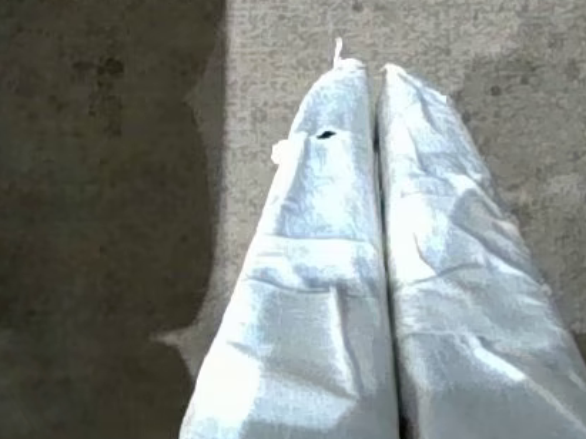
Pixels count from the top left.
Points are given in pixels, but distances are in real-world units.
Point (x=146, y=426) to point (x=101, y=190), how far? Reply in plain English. Approximately 6.0 inches.
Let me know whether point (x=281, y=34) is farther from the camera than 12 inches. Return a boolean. true
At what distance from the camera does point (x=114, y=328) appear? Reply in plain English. Maybe 23.3 inches.
